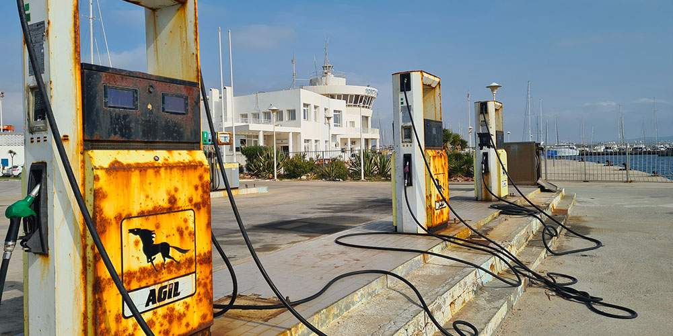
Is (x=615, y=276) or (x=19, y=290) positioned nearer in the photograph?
(x=19, y=290)

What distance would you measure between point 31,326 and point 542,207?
10.3m

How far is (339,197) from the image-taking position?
51.8ft

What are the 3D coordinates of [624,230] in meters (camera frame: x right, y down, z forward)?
(5.65, 1.22, 9.27)

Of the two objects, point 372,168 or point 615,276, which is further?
point 372,168

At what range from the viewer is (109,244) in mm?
2473

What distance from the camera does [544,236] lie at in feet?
26.0

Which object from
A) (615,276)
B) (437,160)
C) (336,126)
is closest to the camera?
(615,276)

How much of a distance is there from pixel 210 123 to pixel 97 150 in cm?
80

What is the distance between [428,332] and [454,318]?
1.95 ft

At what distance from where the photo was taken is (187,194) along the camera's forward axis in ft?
9.48

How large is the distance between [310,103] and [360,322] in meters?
44.5

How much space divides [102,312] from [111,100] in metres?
1.13

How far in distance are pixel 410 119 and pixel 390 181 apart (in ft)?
53.8

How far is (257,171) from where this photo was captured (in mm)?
29891

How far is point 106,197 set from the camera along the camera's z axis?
8.06 feet

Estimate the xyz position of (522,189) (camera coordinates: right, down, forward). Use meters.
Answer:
(5.58, 0.64, 14.16)

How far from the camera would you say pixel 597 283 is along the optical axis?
5.88 metres

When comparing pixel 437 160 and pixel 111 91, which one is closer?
pixel 111 91

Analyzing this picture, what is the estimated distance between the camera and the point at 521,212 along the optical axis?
30.8 feet

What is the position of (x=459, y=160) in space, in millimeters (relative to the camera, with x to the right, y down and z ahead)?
(6117, -350, 23375)

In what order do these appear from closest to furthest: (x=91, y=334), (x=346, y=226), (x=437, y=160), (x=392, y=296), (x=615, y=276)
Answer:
(x=91, y=334) < (x=392, y=296) < (x=615, y=276) < (x=437, y=160) < (x=346, y=226)

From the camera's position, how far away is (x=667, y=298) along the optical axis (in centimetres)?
528
